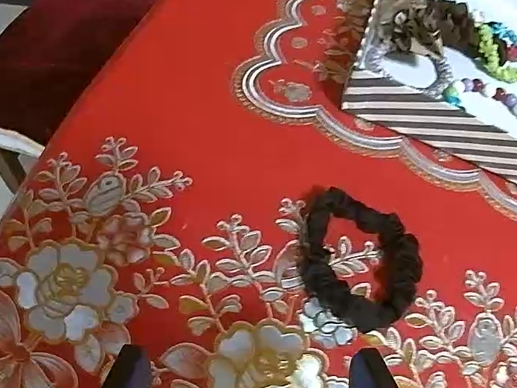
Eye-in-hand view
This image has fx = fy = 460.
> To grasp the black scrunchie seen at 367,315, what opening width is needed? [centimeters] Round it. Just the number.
6
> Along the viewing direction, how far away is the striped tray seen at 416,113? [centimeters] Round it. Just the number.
23
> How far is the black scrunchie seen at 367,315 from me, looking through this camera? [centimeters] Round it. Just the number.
20
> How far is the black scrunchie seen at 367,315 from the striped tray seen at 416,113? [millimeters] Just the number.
117
